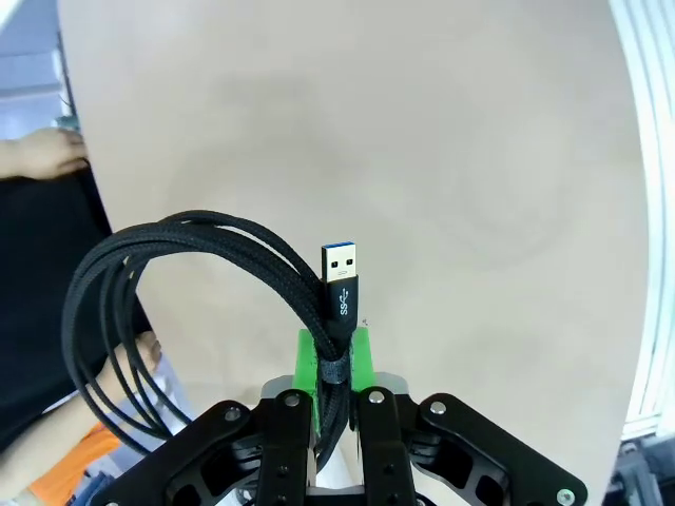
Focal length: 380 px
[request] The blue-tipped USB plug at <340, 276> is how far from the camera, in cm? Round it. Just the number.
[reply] 13
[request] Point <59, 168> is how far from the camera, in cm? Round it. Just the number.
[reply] 48
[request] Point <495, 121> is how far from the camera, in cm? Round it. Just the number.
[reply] 28
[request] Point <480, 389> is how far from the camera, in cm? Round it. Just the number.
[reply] 38
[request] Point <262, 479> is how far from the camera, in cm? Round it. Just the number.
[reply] 8
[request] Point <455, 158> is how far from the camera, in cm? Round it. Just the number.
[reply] 30
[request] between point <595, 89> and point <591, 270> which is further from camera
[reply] point <591, 270>
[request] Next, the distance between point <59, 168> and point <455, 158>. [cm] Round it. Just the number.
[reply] 57
